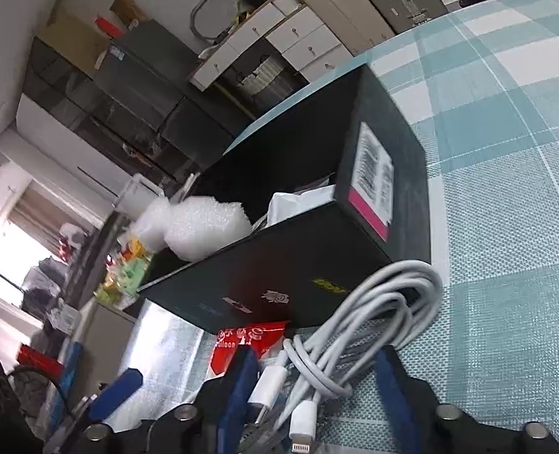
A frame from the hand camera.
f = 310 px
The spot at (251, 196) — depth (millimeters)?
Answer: 269
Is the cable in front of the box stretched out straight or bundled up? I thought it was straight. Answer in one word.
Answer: Bundled
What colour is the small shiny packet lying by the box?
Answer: The small shiny packet is red.
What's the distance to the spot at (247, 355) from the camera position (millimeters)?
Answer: 103
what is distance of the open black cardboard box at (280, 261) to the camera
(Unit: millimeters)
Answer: 115
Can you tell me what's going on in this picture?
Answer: A gripper is close to a coiled cable on a checked cloth, with an open box holding some white items just behind it and a cluttered room in the background.
